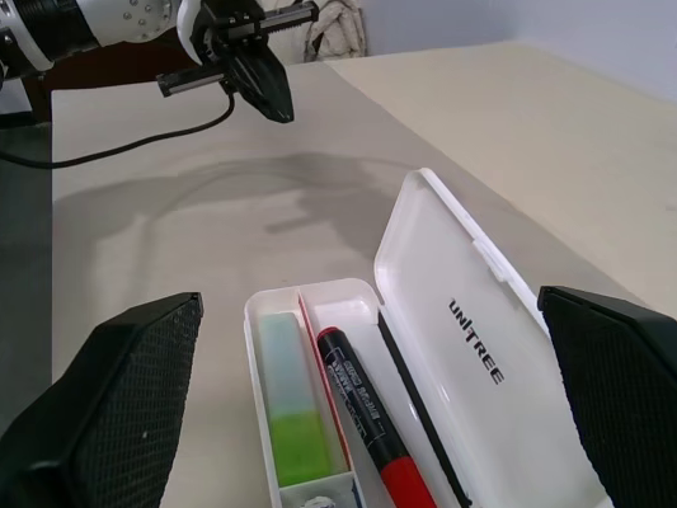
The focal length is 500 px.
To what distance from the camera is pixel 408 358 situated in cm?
29.9

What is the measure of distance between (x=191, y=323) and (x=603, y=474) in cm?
7.5

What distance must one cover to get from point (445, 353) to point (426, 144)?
0.346 m

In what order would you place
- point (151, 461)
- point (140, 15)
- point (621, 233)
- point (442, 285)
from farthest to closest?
point (621, 233)
point (140, 15)
point (442, 285)
point (151, 461)

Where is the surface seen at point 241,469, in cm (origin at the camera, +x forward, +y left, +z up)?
(25.1, 4.9, -11.0)

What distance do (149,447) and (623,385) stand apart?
0.070m

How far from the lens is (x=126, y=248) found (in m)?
0.401

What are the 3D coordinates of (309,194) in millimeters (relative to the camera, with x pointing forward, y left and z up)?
(470, 27, 55)

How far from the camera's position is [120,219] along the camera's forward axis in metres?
0.435

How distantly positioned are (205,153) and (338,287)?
263mm

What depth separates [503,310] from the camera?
0.231m

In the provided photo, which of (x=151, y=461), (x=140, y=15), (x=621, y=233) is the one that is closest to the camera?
(x=151, y=461)

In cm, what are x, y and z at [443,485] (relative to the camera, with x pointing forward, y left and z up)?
(23.9, -5.1, -11.3)

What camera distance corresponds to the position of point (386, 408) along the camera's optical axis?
0.276 metres

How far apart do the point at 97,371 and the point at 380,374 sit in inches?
9.63

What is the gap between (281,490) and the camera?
0.761 feet

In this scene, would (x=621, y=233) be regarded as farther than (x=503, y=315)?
Yes

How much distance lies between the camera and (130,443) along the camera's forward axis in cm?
6.6

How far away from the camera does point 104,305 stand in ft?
1.140

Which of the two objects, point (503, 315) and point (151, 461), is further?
point (503, 315)

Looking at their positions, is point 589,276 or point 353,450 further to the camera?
point 589,276

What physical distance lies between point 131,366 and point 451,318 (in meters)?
0.222

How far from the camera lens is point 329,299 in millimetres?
350
